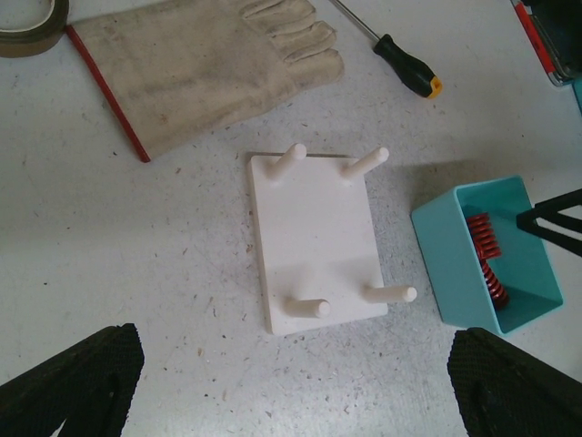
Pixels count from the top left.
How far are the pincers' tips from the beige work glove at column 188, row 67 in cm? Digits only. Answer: 29.3
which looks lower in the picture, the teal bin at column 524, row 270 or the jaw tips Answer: the jaw tips
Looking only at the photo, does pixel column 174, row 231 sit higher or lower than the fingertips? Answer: higher
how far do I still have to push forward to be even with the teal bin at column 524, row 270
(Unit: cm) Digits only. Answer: 25.8
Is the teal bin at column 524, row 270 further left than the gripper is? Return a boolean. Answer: false
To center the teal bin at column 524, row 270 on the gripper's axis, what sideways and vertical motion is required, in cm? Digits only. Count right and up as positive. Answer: 24.8, -14.3
